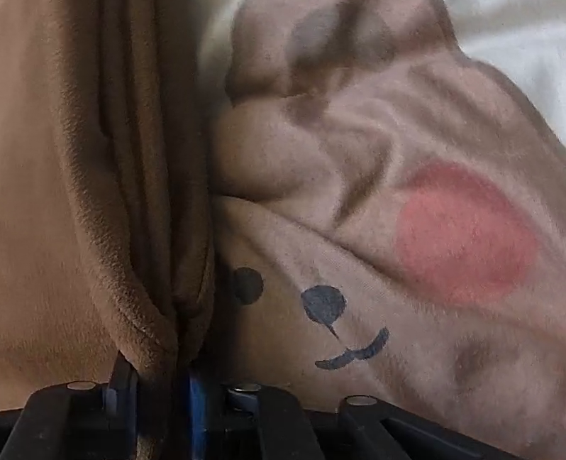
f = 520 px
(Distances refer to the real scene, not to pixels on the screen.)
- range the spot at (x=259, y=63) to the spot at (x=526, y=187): 8.5 centimeters
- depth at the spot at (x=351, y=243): 13.8 centimeters
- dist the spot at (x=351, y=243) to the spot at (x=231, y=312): 3.8 centimeters
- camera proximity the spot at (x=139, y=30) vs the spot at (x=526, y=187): The spot at (x=526, y=187)
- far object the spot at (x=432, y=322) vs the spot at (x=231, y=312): The spot at (x=231, y=312)
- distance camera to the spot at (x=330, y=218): 14.1 centimeters
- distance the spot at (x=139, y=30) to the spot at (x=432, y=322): 11.4 centimeters
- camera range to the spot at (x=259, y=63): 15.4 centimeters
